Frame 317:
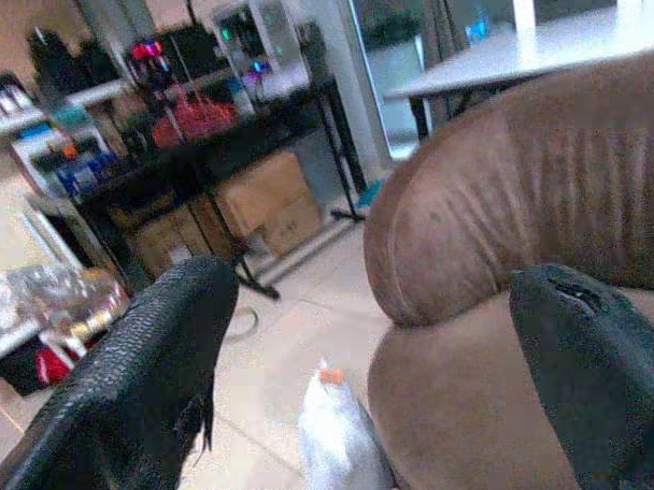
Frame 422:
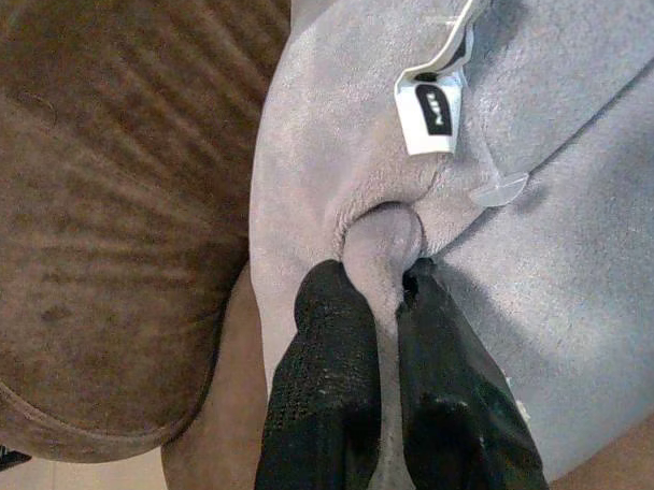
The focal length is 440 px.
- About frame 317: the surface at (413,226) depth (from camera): 32.2 in.
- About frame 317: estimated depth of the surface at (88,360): 2.5 in.
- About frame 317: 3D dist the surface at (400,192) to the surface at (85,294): 52.4 in.
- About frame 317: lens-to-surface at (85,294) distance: 64.2 in.
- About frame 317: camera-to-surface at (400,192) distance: 33.2 in.
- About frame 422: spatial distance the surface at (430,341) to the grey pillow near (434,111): 1.8 in.
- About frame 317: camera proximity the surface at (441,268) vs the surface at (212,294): The surface at (212,294).
